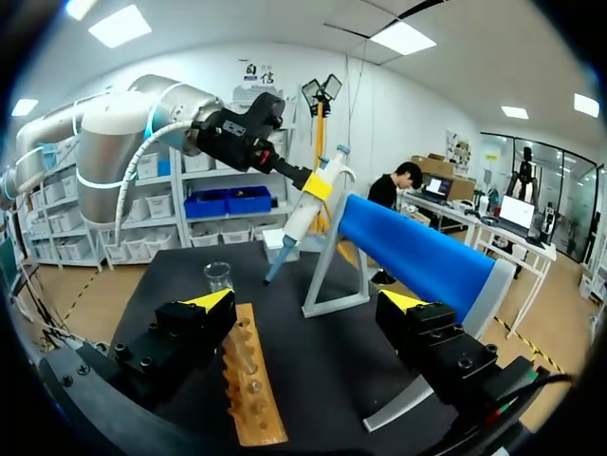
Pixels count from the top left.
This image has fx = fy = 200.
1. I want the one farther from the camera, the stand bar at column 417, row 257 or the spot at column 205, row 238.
spot at column 205, row 238
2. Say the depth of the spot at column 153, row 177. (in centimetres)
148.1
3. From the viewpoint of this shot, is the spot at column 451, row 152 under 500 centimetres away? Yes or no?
Yes
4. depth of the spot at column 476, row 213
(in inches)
47.7
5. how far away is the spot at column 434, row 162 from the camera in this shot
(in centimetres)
273.7
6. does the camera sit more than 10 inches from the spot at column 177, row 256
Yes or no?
Yes
